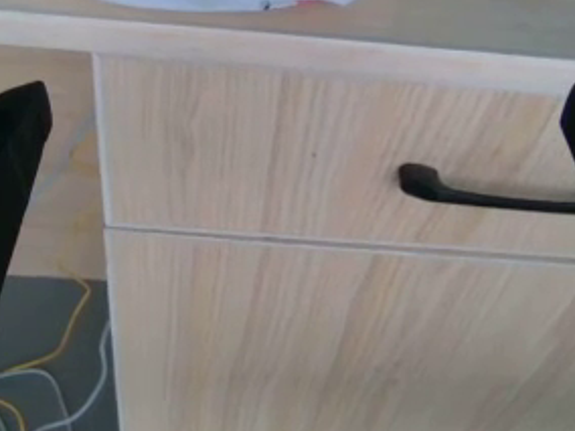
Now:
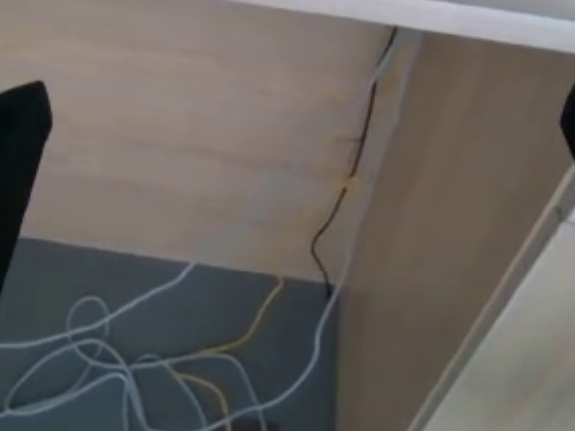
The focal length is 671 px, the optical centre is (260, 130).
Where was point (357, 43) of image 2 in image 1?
hidden
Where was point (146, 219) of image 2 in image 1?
out of view
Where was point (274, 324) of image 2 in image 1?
[89, 332]
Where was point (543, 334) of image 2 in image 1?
[168, 344]
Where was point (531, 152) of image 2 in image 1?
hidden
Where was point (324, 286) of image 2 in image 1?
hidden
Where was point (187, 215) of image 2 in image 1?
out of view
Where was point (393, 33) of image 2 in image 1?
hidden
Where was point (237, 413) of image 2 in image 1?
out of view
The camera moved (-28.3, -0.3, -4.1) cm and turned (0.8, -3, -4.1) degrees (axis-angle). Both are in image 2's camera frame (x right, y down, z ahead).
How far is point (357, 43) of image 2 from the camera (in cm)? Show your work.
In image 1: hidden, so can't triangulate
Depth ~ 91.0 cm
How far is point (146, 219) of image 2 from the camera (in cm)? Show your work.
In image 1: out of view, so can't triangulate
Depth ~ 121.3 cm
